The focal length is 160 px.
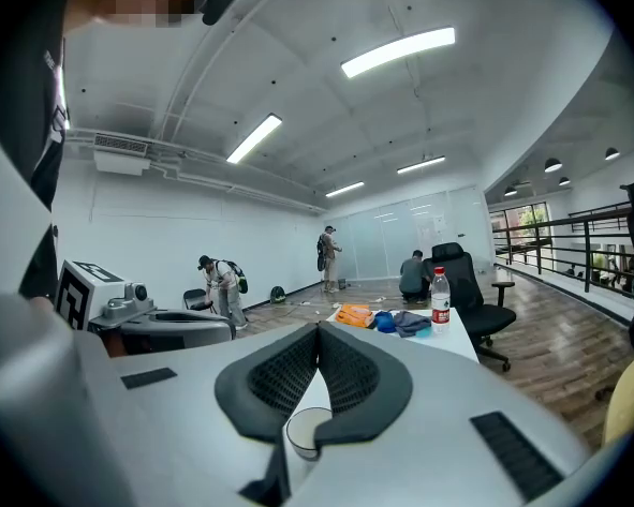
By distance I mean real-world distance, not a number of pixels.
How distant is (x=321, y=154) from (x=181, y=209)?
365.7 cm

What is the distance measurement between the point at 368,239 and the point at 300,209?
253.4 cm

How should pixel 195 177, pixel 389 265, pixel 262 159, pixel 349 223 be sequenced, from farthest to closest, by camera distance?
pixel 349 223
pixel 389 265
pixel 262 159
pixel 195 177

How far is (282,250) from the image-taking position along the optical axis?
472.0cm

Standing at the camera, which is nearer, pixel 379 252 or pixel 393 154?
pixel 393 154

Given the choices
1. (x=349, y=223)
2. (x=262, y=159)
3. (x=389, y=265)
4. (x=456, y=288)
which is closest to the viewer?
(x=456, y=288)

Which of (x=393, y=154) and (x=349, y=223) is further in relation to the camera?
(x=349, y=223)

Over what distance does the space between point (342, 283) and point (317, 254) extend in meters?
1.60

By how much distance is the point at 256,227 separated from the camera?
413.6 centimetres

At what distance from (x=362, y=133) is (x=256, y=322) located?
4.70m

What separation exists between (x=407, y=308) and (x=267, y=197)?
13.323ft

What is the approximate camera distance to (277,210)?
185.91 inches

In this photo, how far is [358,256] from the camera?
17.462 feet

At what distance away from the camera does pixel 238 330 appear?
247.1 centimetres

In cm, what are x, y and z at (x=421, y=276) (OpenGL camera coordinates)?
(179.2, -40.7, -251.8)

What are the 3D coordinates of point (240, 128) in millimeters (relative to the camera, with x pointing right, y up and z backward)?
(-1523, 2462, -2527)

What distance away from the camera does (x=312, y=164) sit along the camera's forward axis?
4427 mm

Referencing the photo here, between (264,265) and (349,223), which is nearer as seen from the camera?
(264,265)

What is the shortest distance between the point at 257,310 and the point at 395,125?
5382 mm

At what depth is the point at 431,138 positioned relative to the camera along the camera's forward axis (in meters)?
2.99

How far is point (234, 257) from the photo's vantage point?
357.5 centimetres

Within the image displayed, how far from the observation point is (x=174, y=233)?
2.60 m

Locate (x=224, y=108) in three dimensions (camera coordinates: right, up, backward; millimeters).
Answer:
(-1604, 2459, -1965)
